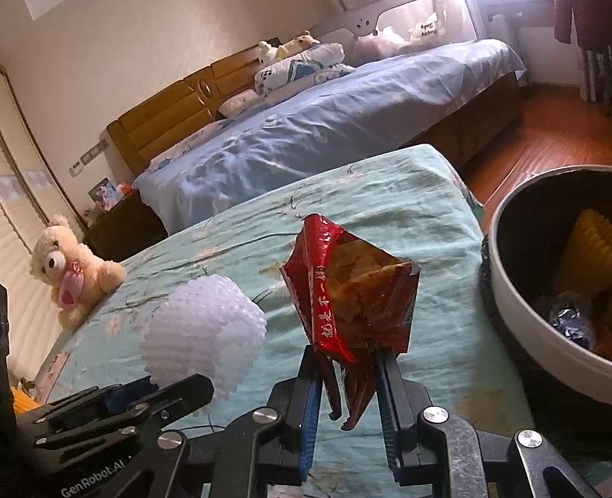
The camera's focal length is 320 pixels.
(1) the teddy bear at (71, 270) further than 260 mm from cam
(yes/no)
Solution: yes
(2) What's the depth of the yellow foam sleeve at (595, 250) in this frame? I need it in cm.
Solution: It's roughly 16.4 cm from the lens.
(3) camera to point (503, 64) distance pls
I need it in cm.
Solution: Around 113.7 cm.
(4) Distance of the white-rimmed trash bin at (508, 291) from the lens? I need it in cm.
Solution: Somewhere near 13.8 cm.
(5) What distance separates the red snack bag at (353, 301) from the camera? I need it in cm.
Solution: Approximately 11.0 cm.
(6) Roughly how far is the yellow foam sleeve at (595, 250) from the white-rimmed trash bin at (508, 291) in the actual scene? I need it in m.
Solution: 0.118 m
